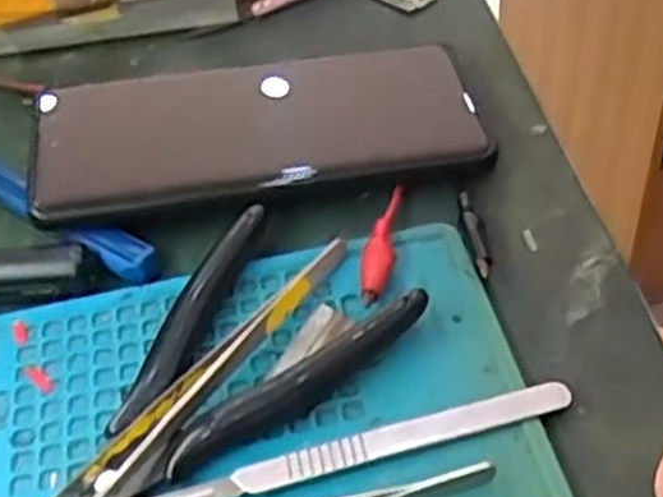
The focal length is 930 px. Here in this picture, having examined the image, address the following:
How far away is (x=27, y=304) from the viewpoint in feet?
1.022

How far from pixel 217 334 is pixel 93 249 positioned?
0.179ft

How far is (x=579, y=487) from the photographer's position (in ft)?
0.828

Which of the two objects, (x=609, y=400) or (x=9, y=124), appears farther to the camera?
(x=9, y=124)

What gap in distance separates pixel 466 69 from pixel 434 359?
0.146m

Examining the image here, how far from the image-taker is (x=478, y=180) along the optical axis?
0.338 metres

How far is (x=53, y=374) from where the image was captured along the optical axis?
29.3cm

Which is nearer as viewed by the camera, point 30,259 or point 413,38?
point 30,259

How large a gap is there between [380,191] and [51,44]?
0.181 meters

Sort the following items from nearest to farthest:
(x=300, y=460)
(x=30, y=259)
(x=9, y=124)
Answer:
1. (x=300, y=460)
2. (x=30, y=259)
3. (x=9, y=124)

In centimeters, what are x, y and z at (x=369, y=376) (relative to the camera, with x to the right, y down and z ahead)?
(1.2, 3.9, 28.1)

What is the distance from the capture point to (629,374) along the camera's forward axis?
0.907 ft

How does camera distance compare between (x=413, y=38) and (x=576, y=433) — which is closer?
(x=576, y=433)

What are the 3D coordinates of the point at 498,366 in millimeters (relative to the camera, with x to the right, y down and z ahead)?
(51, 35, 280)

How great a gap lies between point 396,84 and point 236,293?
11.8 cm

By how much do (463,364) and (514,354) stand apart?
0.054 ft

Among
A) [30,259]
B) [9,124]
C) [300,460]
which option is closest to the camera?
[300,460]

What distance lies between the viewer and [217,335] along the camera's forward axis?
0.983 feet

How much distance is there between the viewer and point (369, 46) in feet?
1.290

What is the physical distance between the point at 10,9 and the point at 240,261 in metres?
0.163

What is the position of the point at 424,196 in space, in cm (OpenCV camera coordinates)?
(3.4, -1.9, 33.4)

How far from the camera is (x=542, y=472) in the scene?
254 mm

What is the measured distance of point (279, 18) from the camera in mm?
420
